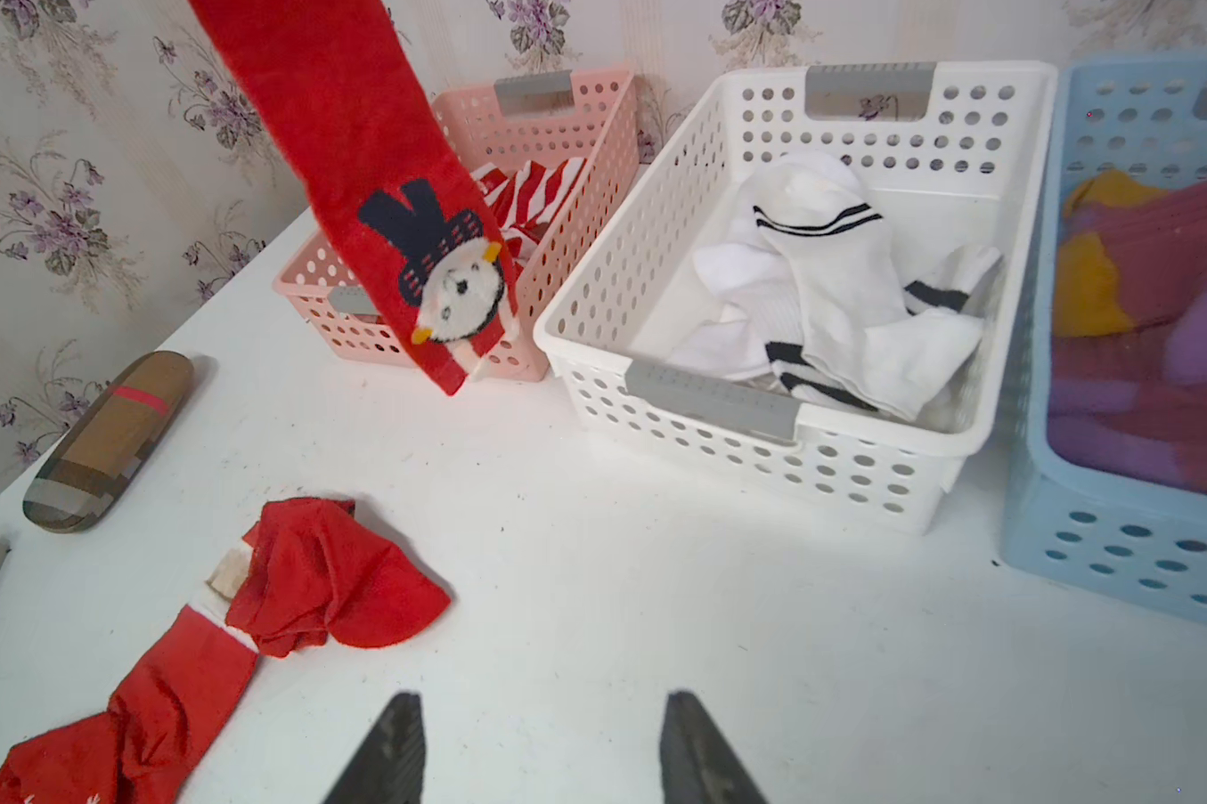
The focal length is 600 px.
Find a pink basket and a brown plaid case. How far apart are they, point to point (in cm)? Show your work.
Pink basket: at (500, 136), depth ≈ 61.2 cm
Brown plaid case: at (95, 459), depth ≈ 45.8 cm
Offset in the image plane ≈ 41.9 cm
Depth offset = 61.2 - 45.8 = 15.4 cm
Distance = √(offset in the image plane² + depth offset²) = √(41.9² + 15.4²) = 44.6 cm
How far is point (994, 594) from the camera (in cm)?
26.3
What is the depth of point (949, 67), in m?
0.387
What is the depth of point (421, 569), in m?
0.355
